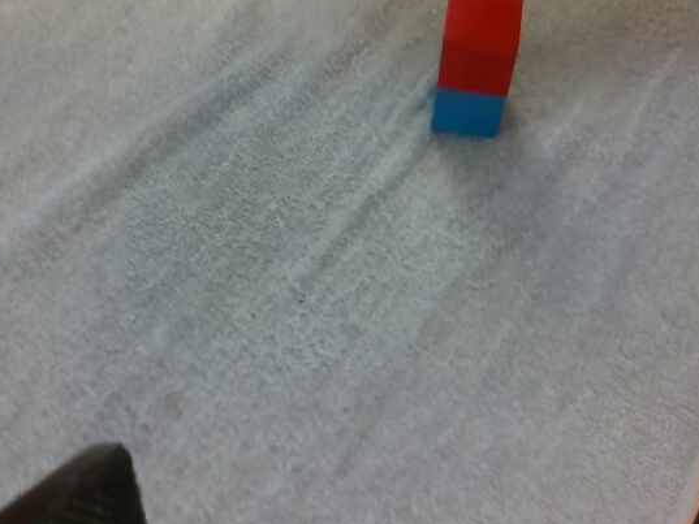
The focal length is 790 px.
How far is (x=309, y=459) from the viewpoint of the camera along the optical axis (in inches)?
14.24

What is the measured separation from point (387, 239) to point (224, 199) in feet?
0.305

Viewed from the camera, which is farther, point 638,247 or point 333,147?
point 333,147

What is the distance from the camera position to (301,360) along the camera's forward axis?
1.274ft

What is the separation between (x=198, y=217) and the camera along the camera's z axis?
43.5cm

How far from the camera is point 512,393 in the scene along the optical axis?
375 mm

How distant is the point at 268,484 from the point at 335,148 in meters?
0.195

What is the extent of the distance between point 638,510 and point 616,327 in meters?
0.091

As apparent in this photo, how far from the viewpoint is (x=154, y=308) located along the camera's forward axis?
406 millimetres

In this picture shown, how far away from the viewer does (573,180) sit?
1.448ft

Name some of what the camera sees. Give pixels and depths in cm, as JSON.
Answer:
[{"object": "blue cube", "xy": [467, 111], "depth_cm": 44.7}, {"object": "red cube", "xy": [483, 38], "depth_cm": 40.8}]

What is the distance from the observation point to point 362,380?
0.382m

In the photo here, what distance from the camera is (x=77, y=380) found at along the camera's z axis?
0.386 m

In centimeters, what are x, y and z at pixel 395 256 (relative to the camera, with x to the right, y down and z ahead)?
(2.4, -0.3, 41.8)

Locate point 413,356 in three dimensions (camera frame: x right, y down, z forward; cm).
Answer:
(3.1, 4.7, 38.7)

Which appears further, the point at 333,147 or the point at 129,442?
the point at 333,147

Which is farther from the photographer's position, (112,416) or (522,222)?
(522,222)

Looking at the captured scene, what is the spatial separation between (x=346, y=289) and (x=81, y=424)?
141mm
